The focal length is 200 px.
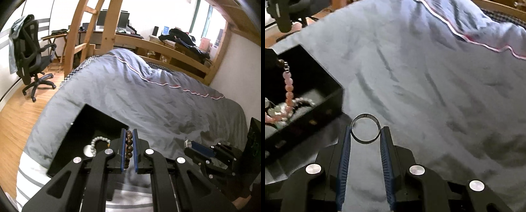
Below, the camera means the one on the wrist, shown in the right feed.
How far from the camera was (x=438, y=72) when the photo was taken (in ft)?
1.137

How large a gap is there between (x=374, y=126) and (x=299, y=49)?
0.558ft

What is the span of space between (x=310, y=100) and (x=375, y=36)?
18.8cm

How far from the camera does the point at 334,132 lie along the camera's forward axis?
0.268 meters

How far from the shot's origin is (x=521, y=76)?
1.101ft

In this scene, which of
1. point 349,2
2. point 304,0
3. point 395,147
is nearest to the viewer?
point 395,147

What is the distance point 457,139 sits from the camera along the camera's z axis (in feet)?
0.859

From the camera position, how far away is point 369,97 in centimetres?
30.8

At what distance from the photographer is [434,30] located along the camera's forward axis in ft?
1.395

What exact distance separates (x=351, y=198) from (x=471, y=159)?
15.5 centimetres

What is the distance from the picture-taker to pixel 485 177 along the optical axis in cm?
21.5

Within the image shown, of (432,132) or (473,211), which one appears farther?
(432,132)

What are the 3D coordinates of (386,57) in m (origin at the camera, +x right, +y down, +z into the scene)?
(-0.015, -0.090, 0.358)

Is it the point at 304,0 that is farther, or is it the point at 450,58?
the point at 304,0

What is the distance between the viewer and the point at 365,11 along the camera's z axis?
40.9cm

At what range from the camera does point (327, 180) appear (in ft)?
0.247

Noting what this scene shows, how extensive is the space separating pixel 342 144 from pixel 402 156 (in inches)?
1.27

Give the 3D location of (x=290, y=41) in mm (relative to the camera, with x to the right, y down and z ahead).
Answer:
(-220, -135, 356)

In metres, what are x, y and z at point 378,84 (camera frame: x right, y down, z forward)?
(-0.029, -0.035, 0.324)

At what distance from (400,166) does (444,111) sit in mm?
216

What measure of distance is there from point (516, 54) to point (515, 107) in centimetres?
17.7

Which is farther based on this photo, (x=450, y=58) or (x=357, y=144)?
(x=450, y=58)

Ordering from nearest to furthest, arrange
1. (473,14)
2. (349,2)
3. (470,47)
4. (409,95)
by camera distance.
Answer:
(409,95)
(470,47)
(473,14)
(349,2)
